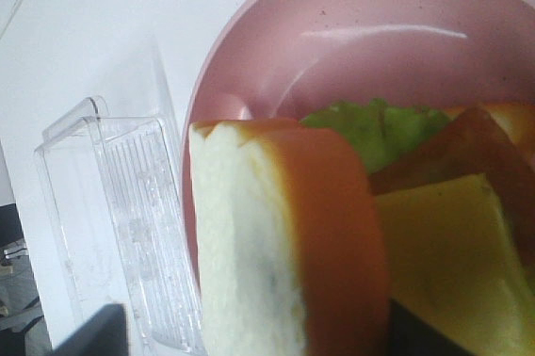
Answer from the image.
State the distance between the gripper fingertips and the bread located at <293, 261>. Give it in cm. 3.8
